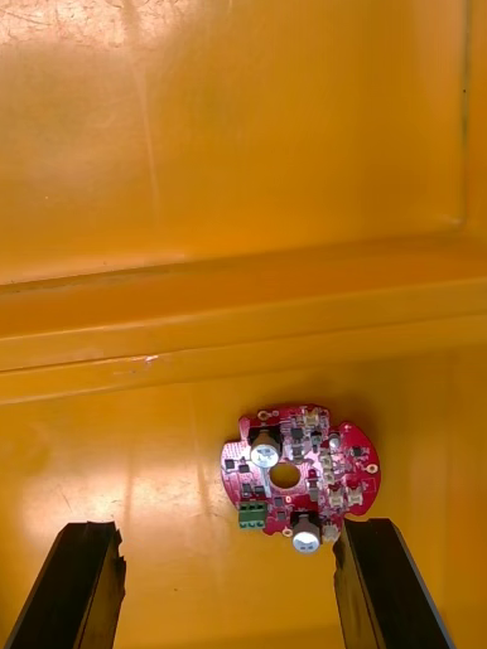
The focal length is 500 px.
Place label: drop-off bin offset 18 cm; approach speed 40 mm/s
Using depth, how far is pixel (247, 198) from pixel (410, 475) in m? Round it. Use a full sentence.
distance from pixel (247, 198) to pixel (410, 475) is roughly 0.19 m

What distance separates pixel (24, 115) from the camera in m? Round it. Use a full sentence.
Pixel (24, 115) has a depth from the camera of 0.22 m.

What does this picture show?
A red circuit board lies on a yellow-orange surface, near the two dark jaws of a gripper.

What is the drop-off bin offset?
18 cm

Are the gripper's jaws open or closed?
Open

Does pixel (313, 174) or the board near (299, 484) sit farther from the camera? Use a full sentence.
Between pixel (313, 174) and the board near (299, 484), the more distant from the lens is the board near (299, 484).

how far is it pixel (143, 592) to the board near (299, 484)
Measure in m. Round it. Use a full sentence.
The 3D distance between pixel (143, 592) and the board near (299, 484) comes to 0.13 m.

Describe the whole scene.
A shiny yellow-orange surface with a raised ridge running across it fills the view. Below the ridge lies a red circuit board with a round hole, a green terminal block and two silver-topped cylindrical parts. Two dark gripper jaws reach in from the bottom edge.

